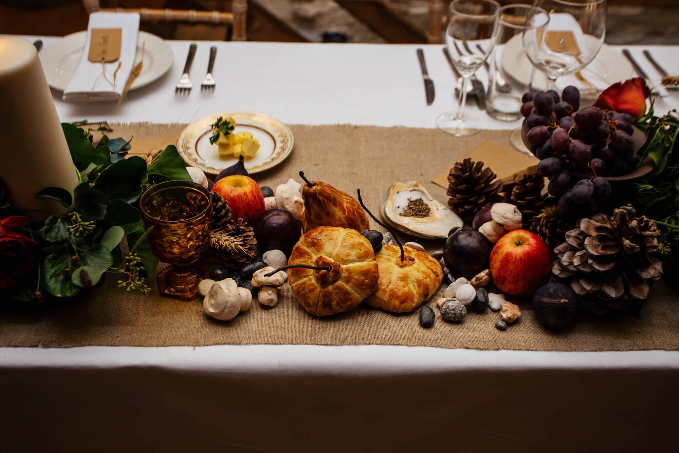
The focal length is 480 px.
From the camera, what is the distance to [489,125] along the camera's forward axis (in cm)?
114

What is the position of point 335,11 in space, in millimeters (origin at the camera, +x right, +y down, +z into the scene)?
(-27, -1378, 3105)

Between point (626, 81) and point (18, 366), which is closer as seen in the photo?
point (18, 366)

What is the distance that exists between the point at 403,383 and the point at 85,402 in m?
0.44

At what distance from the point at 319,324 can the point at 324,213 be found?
0.54 ft

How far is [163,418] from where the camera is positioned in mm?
702

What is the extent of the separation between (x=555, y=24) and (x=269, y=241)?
772 millimetres

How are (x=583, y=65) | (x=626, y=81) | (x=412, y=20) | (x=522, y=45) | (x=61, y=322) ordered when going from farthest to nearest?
1. (x=412, y=20)
2. (x=522, y=45)
3. (x=583, y=65)
4. (x=626, y=81)
5. (x=61, y=322)

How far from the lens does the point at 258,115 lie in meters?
1.11

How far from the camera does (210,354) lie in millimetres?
643

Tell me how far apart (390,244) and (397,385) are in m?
0.24

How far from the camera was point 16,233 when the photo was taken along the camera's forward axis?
62 centimetres

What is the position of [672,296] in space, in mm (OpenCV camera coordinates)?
(497, 104, 722)

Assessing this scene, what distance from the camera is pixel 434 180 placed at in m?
0.98

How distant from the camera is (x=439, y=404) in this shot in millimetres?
688

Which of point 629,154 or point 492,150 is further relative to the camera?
point 492,150

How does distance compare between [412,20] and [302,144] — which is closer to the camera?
[302,144]

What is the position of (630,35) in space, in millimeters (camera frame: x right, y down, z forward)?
(1865, -1226, 3102)

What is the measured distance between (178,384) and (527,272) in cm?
51

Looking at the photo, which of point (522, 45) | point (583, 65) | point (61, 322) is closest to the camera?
point (61, 322)

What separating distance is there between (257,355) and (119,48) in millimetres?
969

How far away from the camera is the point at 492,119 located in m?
1.15

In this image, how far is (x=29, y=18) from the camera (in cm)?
245
